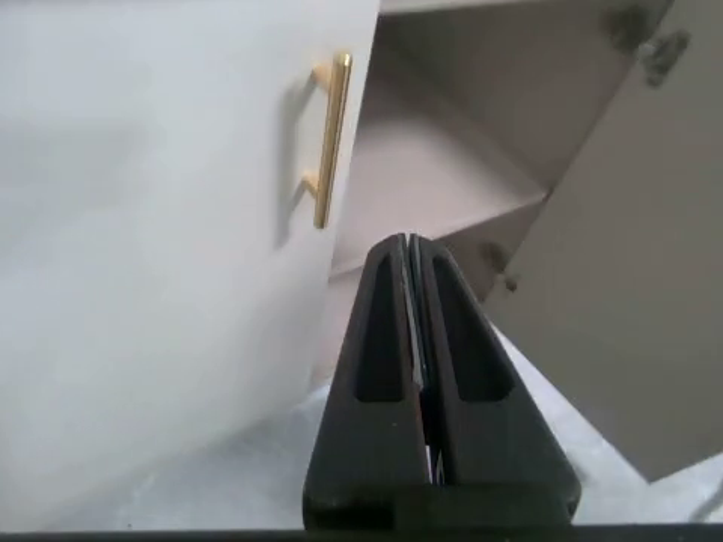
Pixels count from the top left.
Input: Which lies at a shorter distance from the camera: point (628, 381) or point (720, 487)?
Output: Point (628, 381)
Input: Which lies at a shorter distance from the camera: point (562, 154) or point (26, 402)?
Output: Point (26, 402)
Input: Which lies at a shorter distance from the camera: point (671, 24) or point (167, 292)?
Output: Point (167, 292)
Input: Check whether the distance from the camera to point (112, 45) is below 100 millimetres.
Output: No
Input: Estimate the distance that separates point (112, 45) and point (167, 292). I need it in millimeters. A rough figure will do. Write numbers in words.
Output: One hundred ninety-nine millimetres
